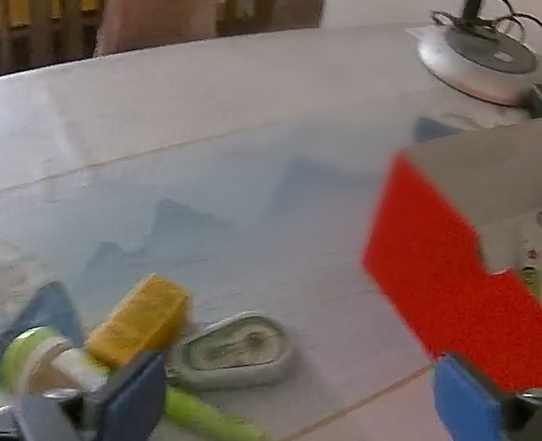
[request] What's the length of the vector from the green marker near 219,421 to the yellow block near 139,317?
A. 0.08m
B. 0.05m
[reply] A.
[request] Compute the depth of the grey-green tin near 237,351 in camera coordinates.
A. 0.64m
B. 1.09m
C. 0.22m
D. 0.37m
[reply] D.
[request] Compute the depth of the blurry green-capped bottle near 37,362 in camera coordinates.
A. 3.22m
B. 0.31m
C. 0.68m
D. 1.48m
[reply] B.
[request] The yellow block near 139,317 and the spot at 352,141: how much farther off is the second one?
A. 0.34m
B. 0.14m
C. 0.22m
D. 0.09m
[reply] C.
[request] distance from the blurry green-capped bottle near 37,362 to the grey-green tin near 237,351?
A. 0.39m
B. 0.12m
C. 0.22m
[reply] B.
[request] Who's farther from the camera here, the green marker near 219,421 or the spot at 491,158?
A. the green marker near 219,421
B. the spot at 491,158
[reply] B.
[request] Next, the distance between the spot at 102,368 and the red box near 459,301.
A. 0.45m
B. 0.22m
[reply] B.
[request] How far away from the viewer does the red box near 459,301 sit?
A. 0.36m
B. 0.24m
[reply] A.
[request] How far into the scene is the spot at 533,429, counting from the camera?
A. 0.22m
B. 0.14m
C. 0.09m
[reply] C.
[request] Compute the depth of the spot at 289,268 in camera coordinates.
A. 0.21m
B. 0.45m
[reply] B.
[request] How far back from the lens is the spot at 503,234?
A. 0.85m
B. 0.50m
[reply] B.
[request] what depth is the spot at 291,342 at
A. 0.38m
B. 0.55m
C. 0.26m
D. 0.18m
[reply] A.
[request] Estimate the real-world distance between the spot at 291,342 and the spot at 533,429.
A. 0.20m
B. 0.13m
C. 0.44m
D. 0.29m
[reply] D.
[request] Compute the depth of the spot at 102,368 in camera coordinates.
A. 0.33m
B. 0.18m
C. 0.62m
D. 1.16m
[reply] A.
